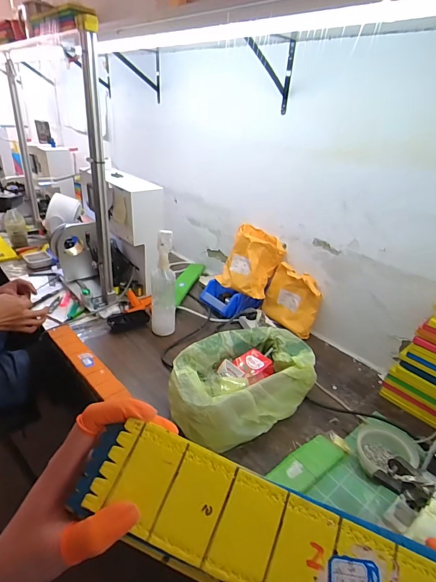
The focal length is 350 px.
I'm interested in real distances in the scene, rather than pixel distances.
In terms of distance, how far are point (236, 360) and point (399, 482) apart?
377 millimetres

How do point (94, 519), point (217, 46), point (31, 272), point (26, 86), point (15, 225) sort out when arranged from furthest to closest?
point (26, 86) → point (15, 225) → point (31, 272) → point (217, 46) → point (94, 519)

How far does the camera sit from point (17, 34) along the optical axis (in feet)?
4.638

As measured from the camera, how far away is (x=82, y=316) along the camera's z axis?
0.976m

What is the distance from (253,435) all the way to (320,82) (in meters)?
0.819

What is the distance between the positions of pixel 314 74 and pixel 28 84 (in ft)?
7.193

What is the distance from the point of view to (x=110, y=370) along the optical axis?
80.2 cm

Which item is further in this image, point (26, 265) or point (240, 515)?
point (26, 265)

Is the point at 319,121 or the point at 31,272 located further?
the point at 31,272

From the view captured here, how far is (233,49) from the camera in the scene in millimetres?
963

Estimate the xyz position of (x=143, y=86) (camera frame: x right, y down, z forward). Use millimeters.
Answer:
(-276, -758, 1298)

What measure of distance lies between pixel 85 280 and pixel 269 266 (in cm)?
59.2

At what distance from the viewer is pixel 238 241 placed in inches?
39.69

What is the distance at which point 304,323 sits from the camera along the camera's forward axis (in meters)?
0.932

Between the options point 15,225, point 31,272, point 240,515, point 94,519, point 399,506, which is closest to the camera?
point 94,519

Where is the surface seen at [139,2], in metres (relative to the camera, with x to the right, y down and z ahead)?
(-0.277, -1.017, 1.231)

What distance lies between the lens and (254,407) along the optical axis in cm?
63.4

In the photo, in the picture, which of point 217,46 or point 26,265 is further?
point 26,265

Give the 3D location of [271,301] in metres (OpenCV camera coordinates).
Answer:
(0.155, 0.030, 1.013)

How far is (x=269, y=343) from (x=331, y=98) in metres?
0.610

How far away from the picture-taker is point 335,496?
1.880ft

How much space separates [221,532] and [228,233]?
3.251ft

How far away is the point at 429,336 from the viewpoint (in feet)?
2.139
